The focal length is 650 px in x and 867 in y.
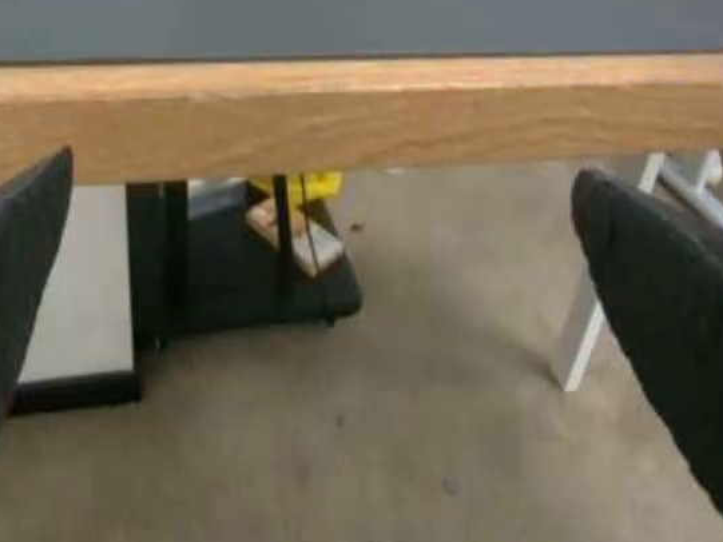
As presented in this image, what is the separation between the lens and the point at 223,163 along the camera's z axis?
0.694ft

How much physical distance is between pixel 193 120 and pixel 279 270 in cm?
111.3

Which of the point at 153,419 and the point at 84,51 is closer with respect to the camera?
the point at 84,51

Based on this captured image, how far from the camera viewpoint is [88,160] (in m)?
0.197

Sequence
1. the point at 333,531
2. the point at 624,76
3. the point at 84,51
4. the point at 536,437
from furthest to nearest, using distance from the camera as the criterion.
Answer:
the point at 536,437, the point at 333,531, the point at 624,76, the point at 84,51

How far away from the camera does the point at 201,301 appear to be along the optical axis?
1220 millimetres

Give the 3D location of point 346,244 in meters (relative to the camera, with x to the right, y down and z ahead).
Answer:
(-0.038, -0.046, 1.500)

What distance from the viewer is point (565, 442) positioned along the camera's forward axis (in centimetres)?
123.8

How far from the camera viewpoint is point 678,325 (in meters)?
0.105

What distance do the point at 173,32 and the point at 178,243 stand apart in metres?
1.008

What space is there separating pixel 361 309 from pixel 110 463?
553 millimetres

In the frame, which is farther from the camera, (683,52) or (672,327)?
(683,52)

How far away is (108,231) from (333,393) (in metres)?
0.466

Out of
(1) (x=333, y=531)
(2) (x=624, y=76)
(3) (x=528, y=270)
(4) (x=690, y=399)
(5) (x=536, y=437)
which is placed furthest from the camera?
(3) (x=528, y=270)

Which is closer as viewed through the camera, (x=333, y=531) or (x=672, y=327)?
(x=672, y=327)

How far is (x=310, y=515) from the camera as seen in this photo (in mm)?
1037

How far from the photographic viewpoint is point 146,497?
998 mm

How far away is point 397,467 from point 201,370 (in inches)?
14.60

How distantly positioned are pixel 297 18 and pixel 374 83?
0.137ft

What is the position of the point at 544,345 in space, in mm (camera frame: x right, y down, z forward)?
(365, 109, 1402)

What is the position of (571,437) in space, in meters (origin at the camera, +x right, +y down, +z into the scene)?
(0.367, 0.219, 1.246)

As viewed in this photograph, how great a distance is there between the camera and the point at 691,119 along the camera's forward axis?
269 mm

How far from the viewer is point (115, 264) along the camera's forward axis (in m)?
0.981
